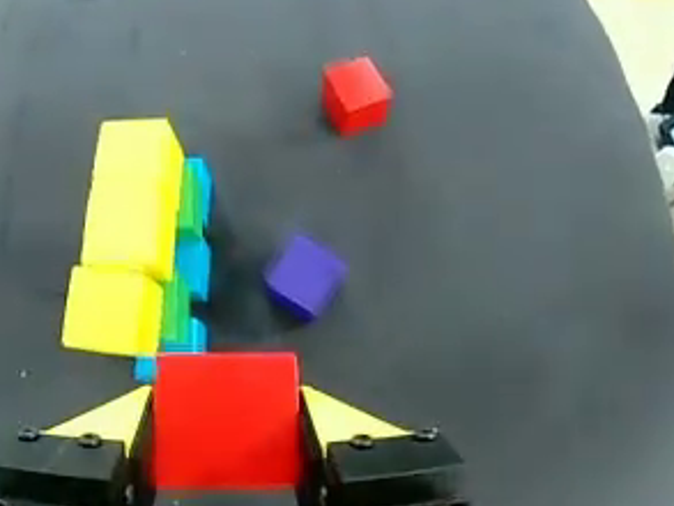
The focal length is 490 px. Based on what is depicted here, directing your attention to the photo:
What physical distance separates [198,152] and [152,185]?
4.22 inches

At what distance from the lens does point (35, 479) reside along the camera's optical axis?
63 mm

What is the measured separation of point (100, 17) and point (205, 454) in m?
0.33

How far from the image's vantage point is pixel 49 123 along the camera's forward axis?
27.1 cm

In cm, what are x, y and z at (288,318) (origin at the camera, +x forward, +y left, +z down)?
(25.8, 2.5, 3.5)

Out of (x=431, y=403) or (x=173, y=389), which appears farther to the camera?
(x=431, y=403)

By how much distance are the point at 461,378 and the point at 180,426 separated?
0.652 ft

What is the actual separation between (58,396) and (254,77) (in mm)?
231

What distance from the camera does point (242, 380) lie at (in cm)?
10.2

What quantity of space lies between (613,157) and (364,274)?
210mm

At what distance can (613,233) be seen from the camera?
29.5 cm

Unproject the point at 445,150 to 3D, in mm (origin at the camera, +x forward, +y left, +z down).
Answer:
(295, -69, -62)

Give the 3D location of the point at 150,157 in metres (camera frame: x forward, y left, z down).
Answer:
(0.178, 0.073, -0.038)

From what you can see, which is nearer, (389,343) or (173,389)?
(173,389)

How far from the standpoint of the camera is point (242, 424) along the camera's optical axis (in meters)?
0.10

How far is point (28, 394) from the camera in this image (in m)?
0.23

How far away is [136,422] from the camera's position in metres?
0.08

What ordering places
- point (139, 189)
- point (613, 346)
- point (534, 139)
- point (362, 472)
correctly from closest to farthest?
point (362, 472), point (139, 189), point (613, 346), point (534, 139)

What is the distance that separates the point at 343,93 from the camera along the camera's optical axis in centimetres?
26.3

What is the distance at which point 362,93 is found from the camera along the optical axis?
0.867ft

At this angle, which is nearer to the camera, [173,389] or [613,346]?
[173,389]

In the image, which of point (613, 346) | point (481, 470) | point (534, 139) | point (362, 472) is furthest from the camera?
point (534, 139)

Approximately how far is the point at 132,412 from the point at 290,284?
0.484 ft
